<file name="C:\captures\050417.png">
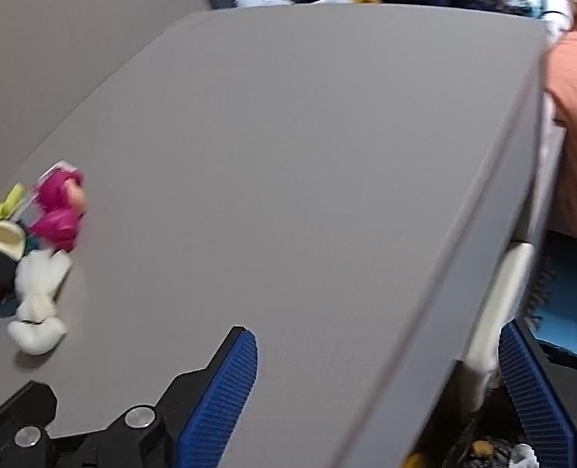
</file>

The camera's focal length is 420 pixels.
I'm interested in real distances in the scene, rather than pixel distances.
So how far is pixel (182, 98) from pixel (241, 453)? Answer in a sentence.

The segment joining pixel (182, 98) and pixel (241, 453) has a length of 12.5 inches.

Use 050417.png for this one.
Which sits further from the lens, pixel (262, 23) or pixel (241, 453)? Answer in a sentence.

As for pixel (241, 453) and pixel (262, 23), the farther away is pixel (262, 23).

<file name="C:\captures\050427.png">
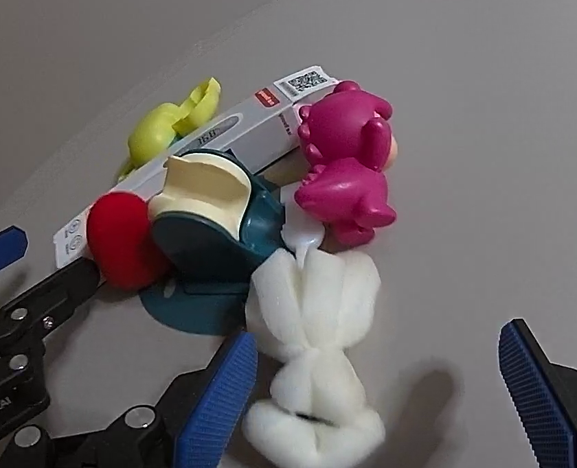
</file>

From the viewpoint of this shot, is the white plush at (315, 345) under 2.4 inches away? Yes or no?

No.

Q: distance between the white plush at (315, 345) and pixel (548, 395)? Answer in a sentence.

Measured point to point, the white plush at (315, 345) and pixel (548, 395) are 2.8 inches apart.

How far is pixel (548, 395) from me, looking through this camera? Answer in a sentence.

In this image, the depth of pixel (548, 395) is roughly 2.8 inches.

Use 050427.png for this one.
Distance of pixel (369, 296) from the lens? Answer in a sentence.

Relative to the camera, pixel (369, 296) sits at a depth of 5.5 inches.

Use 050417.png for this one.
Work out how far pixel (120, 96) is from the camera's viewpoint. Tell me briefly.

Pixel (120, 96) has a depth from the camera of 17.8 inches.

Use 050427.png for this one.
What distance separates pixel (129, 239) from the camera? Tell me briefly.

The camera sees pixel (129, 239) at a depth of 6.6 inches.

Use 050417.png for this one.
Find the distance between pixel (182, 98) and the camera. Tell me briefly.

From the lens, pixel (182, 98) is about 14.9 inches away.

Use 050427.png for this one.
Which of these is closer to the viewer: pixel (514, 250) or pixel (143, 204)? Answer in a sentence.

Comparing pixel (514, 250) and pixel (143, 204), the smaller distance from the camera belongs to pixel (514, 250).

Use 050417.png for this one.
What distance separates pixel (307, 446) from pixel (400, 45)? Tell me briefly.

The distance separating pixel (307, 446) and pixel (400, 45) is roughly 11.7 inches.

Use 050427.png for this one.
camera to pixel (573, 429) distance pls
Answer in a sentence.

The distance between the camera and pixel (573, 429) comes out to 2.4 inches.

